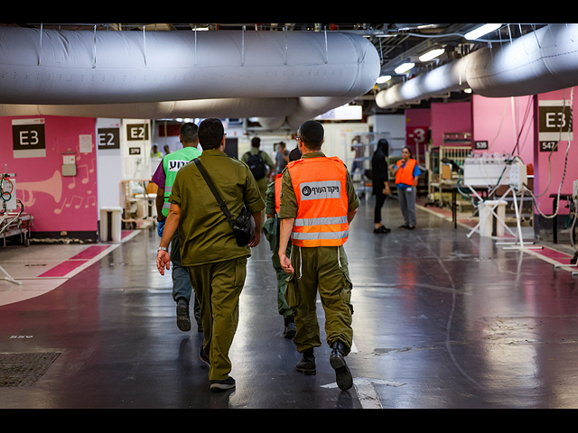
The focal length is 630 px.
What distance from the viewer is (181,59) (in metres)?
7.24

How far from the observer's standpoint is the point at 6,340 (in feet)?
16.5

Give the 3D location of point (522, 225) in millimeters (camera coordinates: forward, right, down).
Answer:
(12508, 4646, 189)

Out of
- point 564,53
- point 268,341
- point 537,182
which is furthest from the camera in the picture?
point 537,182

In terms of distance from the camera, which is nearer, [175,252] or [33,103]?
[175,252]

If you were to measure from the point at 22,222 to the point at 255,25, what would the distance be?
5201mm

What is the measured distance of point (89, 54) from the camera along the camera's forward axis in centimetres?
687

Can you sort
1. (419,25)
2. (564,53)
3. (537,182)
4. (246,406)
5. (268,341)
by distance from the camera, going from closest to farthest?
(246,406), (268,341), (564,53), (419,25), (537,182)

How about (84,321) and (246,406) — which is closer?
(246,406)

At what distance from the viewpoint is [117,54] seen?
698 centimetres

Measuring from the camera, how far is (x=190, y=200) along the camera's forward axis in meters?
3.79

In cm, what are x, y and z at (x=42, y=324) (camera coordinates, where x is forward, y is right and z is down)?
(554, -217, 95)

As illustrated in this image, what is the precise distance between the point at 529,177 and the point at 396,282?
5939 millimetres

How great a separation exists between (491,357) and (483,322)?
1.01 metres

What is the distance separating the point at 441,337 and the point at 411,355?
0.57 m

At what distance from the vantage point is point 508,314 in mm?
5656

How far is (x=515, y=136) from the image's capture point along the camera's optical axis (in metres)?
15.1

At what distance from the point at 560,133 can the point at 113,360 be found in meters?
8.32

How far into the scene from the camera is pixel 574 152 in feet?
34.4

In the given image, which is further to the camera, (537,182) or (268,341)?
(537,182)

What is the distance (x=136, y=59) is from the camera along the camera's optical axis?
7.04 metres

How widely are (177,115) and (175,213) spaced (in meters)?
7.58

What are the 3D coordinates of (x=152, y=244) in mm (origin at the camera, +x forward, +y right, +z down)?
(11023, -2400, 483)
